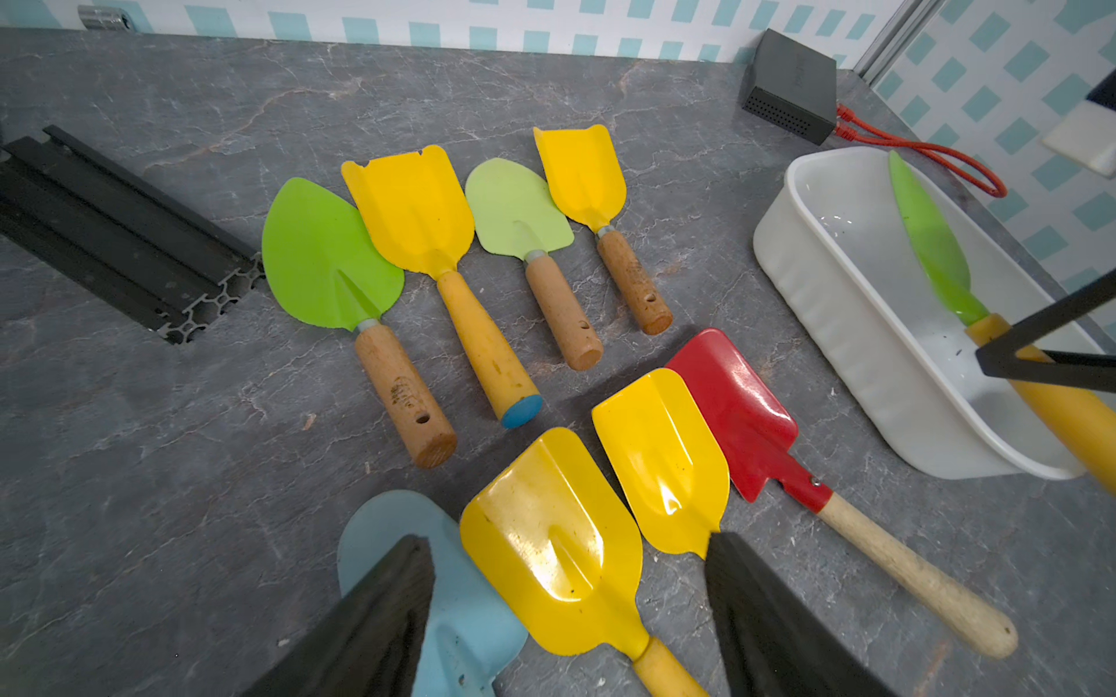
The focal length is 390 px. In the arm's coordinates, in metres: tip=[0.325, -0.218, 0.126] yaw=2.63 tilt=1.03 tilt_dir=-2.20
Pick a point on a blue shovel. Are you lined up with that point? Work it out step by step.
Blue shovel: pixel (474, 640)
Spot straight below the gripper: (518, 573)
Offset right in the image ≈ -0.018 m
Offset up in the image ≈ -0.024 m
Image right, in the arm's axes = (cos(yaw), sin(yaw)) = (cos(2.63), sin(2.63)) = (-0.872, 0.490)
Image up, in the arm's axes = (-sin(yaw), cos(yaw)) = (-0.490, -0.872)
Move = offset right · image right + offset up · image up = -0.018 · (-0.872, 0.490) + (-0.024) · (-0.490, -0.872) = (0.027, 0.012) m
New position = tip + move = (0.325, -0.218) + (0.027, 0.012) = (0.352, -0.206) m
Length of the move = √(0.027² + 0.012²) = 0.030 m
Lined up (within 0.02 m)? 0.030 ≥ 0.02, so no
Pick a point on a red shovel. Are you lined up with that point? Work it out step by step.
Red shovel: pixel (753, 427)
Spot straight below the gripper: (518, 573)
Offset right in the image ≈ 0.151 m
Offset up in the image ≈ 0.080 m
Image right, in the arm's axes = (cos(yaw), sin(yaw)) = (cos(2.63), sin(2.63)) = (-0.872, 0.490)
Image up, in the arm's axes = (-sin(yaw), cos(yaw)) = (-0.490, -0.872)
Move = offset right · image right + offset up · image up = 0.151 · (-0.872, 0.490) + 0.080 · (-0.490, -0.872) = (-0.171, 0.004) m
New position = tip + move = (0.325, -0.218) + (-0.171, 0.004) = (0.154, -0.214) m
Length of the move = √((-0.171)² + 0.004²) = 0.171 m
Lined up (within 0.02 m)? 0.171 ≥ 0.02, so no
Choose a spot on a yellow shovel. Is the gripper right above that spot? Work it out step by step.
Yellow shovel: pixel (579, 153)
Spot straight below the gripper: (518, 573)
Offset right in the image ≈ 0.031 m
Offset up in the image ≈ 0.282 m
Image right, in the arm's axes = (cos(yaw), sin(yaw)) = (cos(2.63), sin(2.63)) = (-0.872, 0.490)
Image up, in the arm's axes = (-sin(yaw), cos(yaw)) = (-0.490, -0.872)
Move = offset right · image right + offset up · image up = 0.031 · (-0.872, 0.490) + 0.282 · (-0.490, -0.872) = (-0.165, -0.231) m
New position = tip + move = (0.325, -0.218) + (-0.165, -0.231) = (0.160, -0.449) m
Length of the move = √((-0.165)² + (-0.231)²) = 0.284 m
Lined up (within 0.02 m)? 0.284 ≥ 0.02, so no
